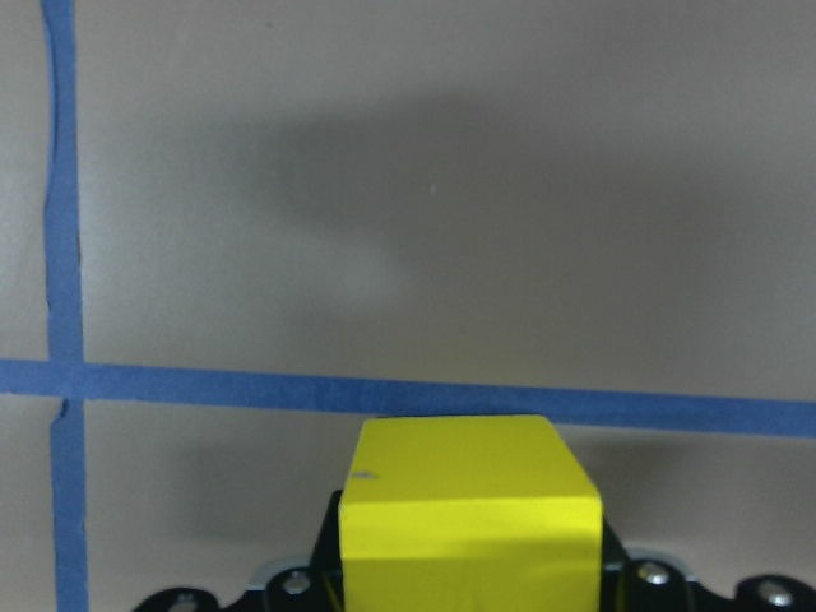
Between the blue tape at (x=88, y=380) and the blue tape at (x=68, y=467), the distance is 0.027 m.
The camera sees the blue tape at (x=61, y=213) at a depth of 0.159 m.
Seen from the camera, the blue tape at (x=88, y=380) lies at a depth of 0.165 m.
